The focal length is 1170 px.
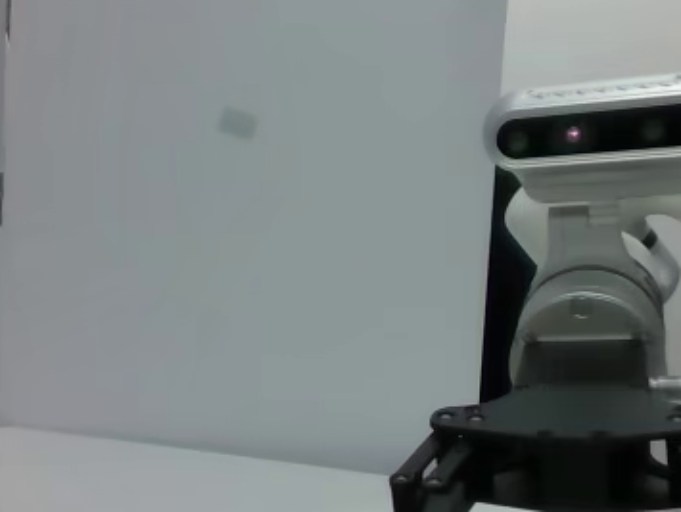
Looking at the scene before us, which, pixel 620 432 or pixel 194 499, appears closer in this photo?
pixel 620 432

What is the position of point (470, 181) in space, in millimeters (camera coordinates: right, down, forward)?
(99, -57, 899)

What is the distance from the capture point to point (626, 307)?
0.478 meters

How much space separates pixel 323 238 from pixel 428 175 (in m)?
0.095

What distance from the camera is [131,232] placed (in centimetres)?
94.0

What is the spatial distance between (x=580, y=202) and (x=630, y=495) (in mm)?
140

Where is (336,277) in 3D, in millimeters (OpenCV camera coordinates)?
(-3, 17, 913)

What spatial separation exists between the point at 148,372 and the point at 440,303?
0.240 m

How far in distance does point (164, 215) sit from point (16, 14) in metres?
0.208

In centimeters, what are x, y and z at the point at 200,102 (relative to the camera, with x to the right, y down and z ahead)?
(-11.2, -12.3, 92.8)

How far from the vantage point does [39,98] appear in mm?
945

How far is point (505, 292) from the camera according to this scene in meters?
0.913

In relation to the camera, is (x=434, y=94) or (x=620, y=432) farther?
(x=434, y=94)

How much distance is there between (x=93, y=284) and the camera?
942mm

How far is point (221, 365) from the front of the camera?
0.925 metres

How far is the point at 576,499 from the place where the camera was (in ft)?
1.313

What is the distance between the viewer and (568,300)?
1.584 ft

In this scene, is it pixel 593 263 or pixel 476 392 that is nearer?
pixel 593 263

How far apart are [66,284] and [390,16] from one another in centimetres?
33.8

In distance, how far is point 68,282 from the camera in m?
0.944

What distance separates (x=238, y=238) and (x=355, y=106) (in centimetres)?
13.9
